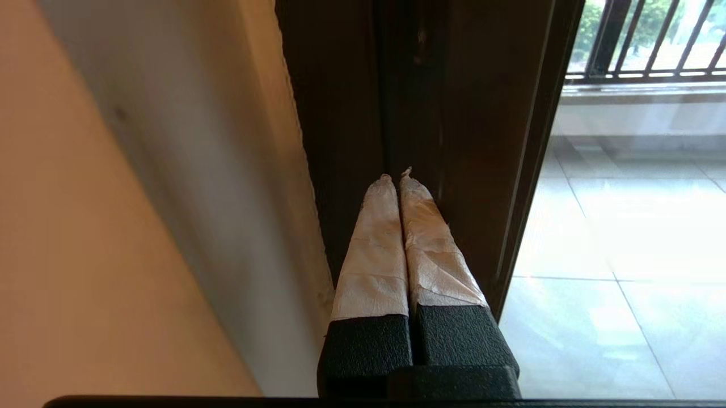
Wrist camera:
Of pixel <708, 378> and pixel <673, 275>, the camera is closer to pixel <708, 378>.
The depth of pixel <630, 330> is 1.11 m.
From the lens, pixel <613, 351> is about 1.06 m away.
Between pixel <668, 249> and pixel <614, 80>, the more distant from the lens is pixel <614, 80>.
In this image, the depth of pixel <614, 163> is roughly 1.71 m.
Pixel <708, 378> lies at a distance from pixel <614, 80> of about 1.32 m.
